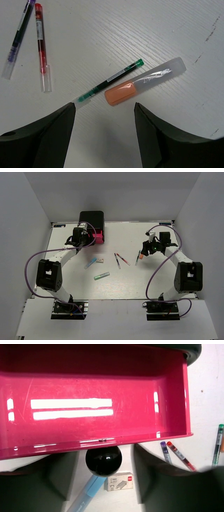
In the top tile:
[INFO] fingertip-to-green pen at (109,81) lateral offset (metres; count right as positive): 0.003
